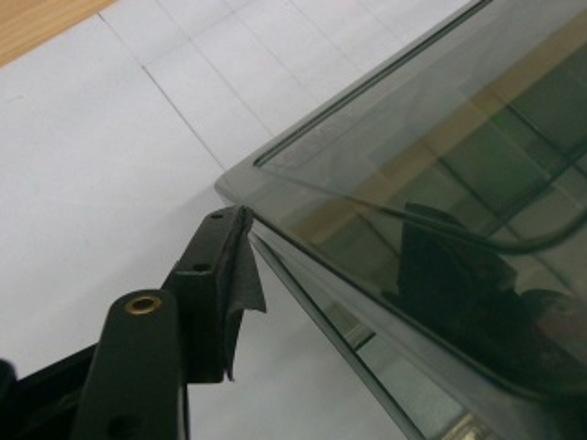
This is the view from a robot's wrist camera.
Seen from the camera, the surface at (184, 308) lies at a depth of 7.3 cm.
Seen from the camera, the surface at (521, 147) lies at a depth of 18.2 cm.
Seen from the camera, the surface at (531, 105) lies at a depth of 18.9 cm.
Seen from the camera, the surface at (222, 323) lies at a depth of 7.5 cm.
